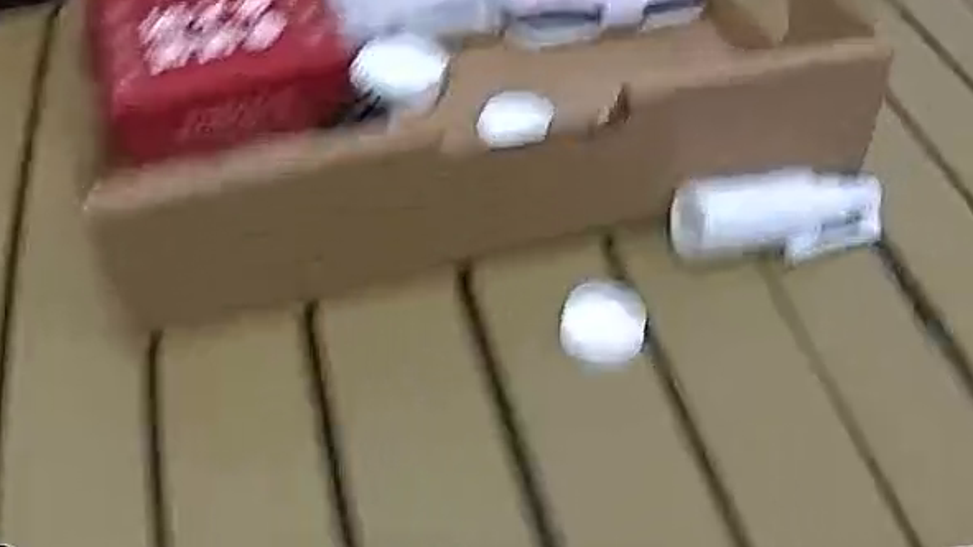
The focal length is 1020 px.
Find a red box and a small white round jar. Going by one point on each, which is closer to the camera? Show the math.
Red box: pixel (216, 46), depth ≈ 41.6 cm
Small white round jar: pixel (598, 327), depth ≈ 34.7 cm
Depths: 34.7 < 41.6
Closer: small white round jar
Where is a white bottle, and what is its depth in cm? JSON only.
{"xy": [769, 211], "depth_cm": 36.5}
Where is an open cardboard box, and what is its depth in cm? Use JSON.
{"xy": [479, 203], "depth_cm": 35.0}
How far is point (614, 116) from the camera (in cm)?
34.6
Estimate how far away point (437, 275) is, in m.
0.370
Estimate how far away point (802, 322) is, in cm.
36.0
